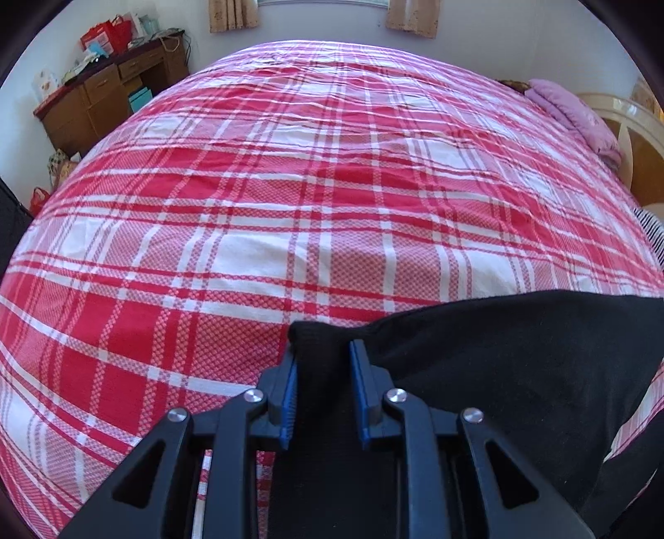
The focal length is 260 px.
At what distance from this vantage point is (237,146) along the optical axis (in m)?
0.206

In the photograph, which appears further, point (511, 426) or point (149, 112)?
point (149, 112)

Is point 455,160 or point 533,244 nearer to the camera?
point 533,244

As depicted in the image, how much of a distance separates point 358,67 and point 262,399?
0.631 m

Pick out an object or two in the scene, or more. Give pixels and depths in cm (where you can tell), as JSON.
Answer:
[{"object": "black pants", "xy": [519, 373], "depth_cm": 10.9}, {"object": "brown desk", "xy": [108, 100]}]

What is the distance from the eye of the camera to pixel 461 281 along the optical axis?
0.148 meters

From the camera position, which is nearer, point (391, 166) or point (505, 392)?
point (505, 392)

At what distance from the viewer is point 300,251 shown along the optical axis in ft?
0.479

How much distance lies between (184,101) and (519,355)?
45.8cm

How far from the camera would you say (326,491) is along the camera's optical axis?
0.080 metres

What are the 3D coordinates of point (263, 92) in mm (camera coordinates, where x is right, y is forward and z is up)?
(-86, 280, 271)

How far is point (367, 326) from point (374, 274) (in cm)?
3.2

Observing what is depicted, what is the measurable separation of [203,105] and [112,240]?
23.0 centimetres

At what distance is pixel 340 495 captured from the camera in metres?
0.079

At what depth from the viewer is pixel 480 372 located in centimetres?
11.1

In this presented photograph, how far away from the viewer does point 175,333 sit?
0.114 meters

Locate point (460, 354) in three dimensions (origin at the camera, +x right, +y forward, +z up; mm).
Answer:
(73, 118, -39)

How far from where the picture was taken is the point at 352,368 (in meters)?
0.096
